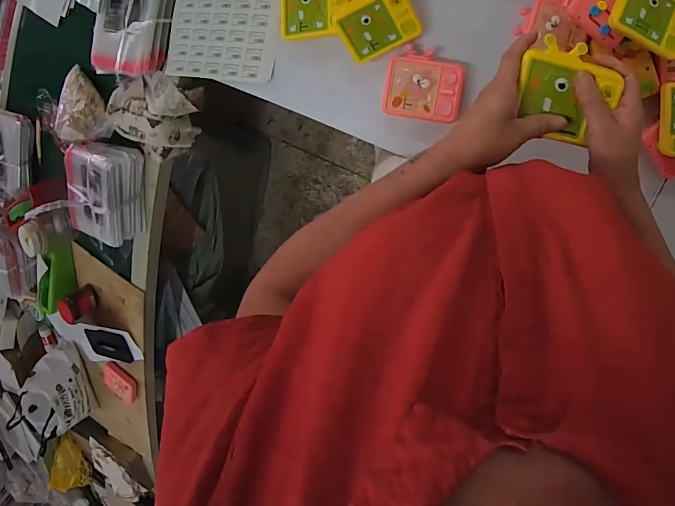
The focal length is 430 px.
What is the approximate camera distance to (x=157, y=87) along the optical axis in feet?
2.249

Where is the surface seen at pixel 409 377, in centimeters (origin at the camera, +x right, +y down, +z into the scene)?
(3.3, 6.1, 20.2)

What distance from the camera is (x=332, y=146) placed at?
137.6 centimetres

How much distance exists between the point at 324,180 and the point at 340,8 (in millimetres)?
928

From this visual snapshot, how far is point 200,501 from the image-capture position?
0.188 metres

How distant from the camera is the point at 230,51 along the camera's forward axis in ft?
2.068

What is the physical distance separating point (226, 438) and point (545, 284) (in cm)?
19.9

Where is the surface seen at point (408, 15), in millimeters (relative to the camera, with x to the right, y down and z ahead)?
(81, -313, 504)

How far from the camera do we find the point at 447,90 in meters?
0.536

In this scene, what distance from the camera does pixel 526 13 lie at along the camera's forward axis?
18.38 inches

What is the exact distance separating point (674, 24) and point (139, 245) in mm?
989

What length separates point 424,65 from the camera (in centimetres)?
53.3

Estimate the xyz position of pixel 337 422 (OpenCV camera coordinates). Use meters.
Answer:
(-0.003, 0.081, 0.196)

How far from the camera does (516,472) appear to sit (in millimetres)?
170

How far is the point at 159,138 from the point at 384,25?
1.464ft

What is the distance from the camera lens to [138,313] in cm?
90.0
